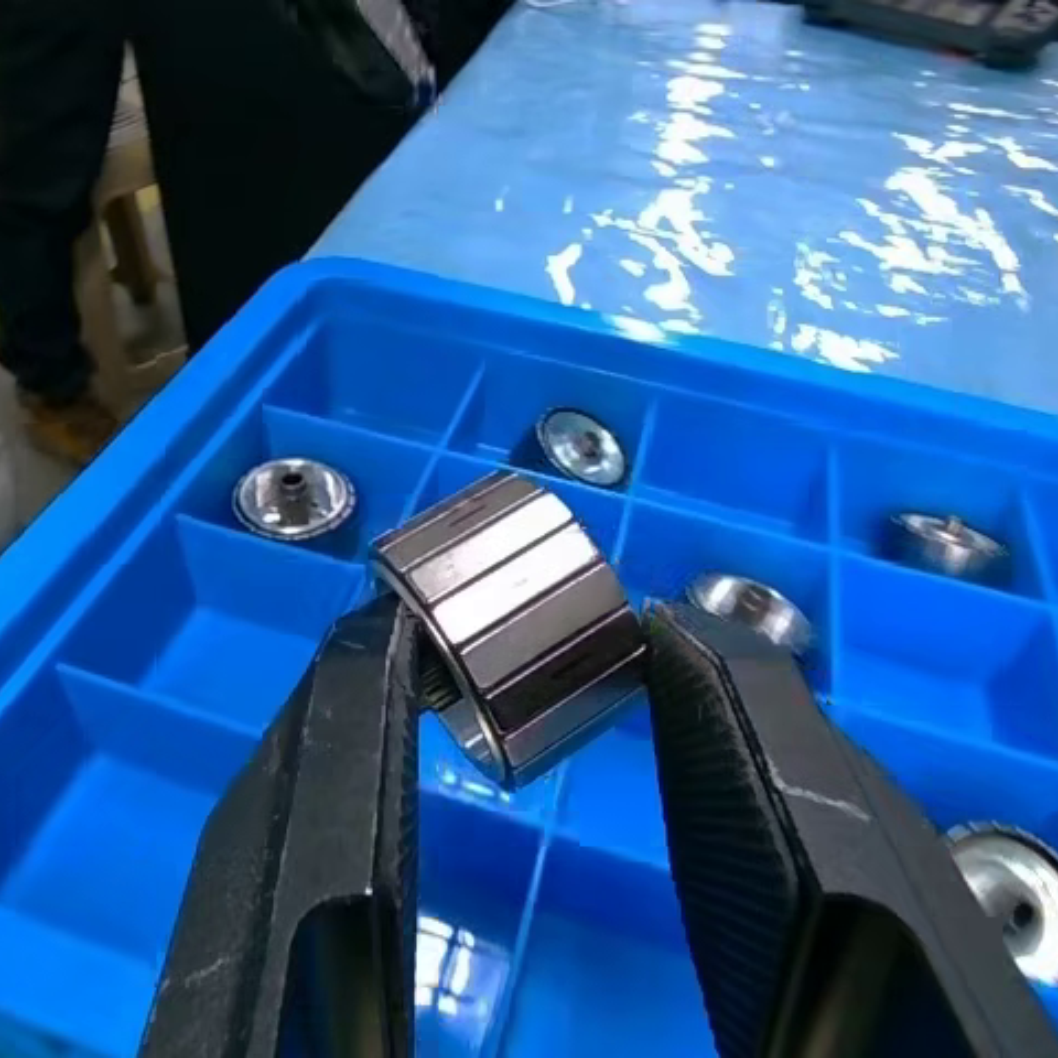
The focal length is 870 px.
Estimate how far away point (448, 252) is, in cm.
40.3
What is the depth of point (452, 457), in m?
0.24
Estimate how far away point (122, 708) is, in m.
0.18
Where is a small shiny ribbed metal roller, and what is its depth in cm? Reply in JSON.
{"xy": [530, 618], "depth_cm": 9.5}
